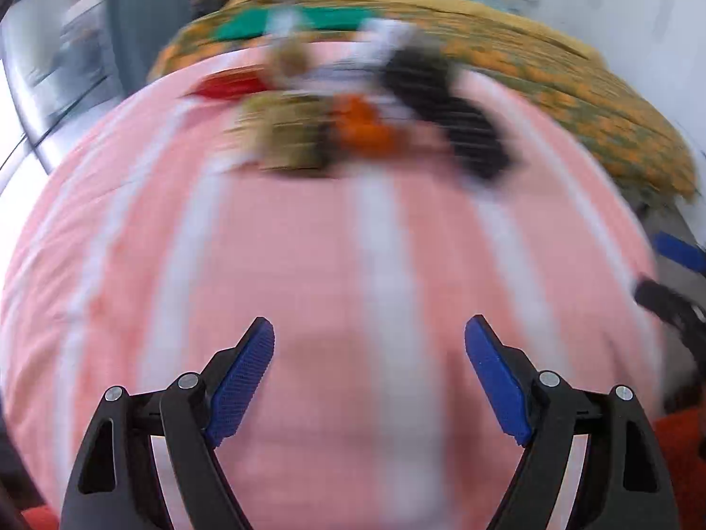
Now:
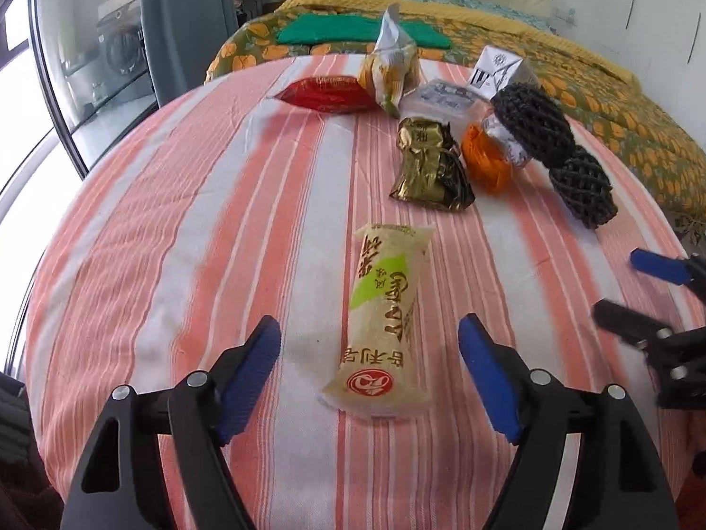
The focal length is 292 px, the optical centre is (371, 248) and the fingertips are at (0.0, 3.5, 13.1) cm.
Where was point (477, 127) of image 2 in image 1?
[356, 96]
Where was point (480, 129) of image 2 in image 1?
[359, 97]
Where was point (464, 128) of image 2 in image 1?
[348, 99]
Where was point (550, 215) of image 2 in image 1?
[443, 176]
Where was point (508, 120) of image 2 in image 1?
[387, 84]
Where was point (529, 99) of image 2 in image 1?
[397, 59]
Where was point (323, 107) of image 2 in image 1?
[230, 97]
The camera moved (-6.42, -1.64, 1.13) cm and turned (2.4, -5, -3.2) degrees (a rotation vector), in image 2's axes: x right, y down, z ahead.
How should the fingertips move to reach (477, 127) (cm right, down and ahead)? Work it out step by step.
In image 1: (356, 96)
Lens distortion: too large to triangulate
Depth ≈ 18.7 cm
Right of the camera ≈ 7.6 cm
Down from the camera ≈ -8.7 cm
Offset = (right, down, depth) - fingertips = (7.6, -8.7, 18.7) - (0.0, 3.5, 13.1) = (7.6, -12.2, 5.6) cm
Would closing now pinch that exact spot? no
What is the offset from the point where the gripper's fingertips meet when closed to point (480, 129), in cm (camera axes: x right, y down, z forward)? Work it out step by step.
In image 1: (359, 97)
Lens distortion: too large to triangulate
Depth ≈ 18.5 cm
Right of the camera ≈ 7.8 cm
Down from the camera ≈ -8.4 cm
Offset = (right, down, depth) - fingertips = (7.8, -8.4, 18.5) - (0.0, 3.5, 13.1) = (7.8, -11.9, 5.4) cm
Would closing now pinch that exact spot? no
